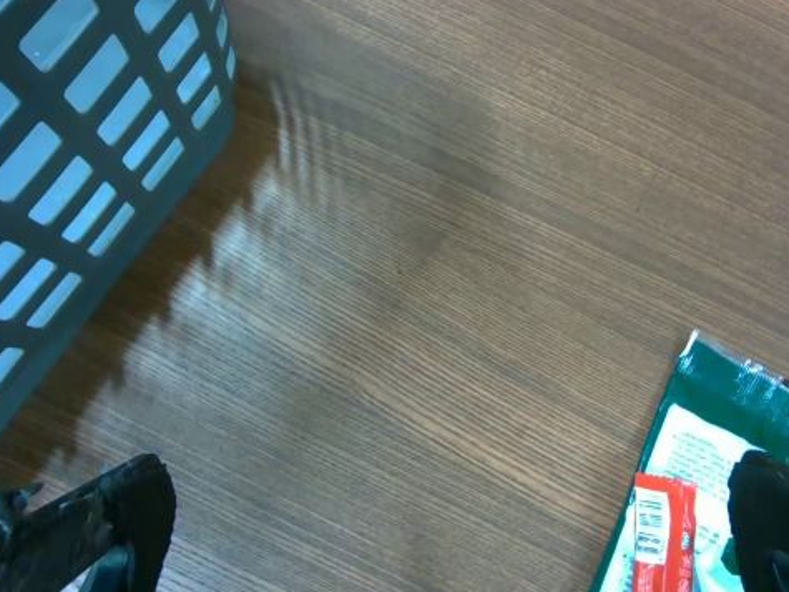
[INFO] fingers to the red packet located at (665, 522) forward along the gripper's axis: 12.4 cm.
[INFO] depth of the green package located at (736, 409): 29.3 cm.
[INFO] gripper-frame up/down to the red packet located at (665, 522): Down: 15.3 cm.
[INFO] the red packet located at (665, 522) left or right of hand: Right.
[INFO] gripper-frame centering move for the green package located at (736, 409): Right: 15.4 cm, down: 11.3 cm.
